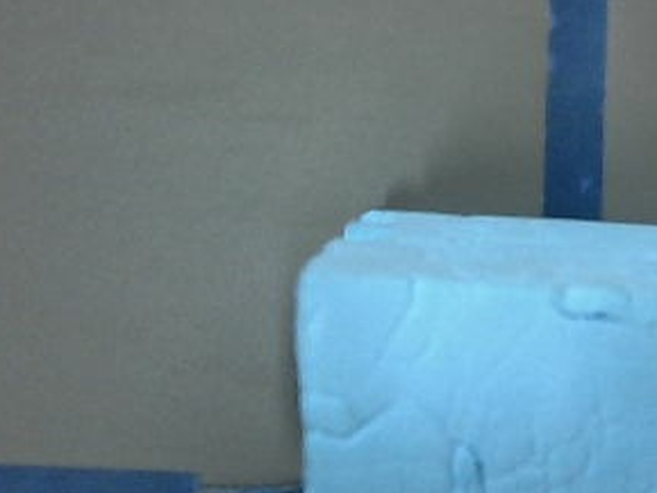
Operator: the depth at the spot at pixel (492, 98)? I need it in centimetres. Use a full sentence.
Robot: Relative to the camera, the spot at pixel (492, 98) sits at a depth of 17.5 centimetres.
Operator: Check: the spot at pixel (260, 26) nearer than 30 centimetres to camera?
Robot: Yes.
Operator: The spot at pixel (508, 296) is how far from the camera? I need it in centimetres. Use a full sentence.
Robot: Along the camera's viewing axis, the spot at pixel (508, 296) is 12.1 centimetres out.
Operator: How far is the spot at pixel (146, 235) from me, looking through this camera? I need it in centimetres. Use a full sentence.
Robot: In camera coordinates, the spot at pixel (146, 235) has a depth of 19.0 centimetres.
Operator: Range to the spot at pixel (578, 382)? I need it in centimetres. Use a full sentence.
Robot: The spot at pixel (578, 382) sits 12.0 centimetres from the camera.
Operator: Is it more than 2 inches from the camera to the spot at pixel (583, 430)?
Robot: Yes.
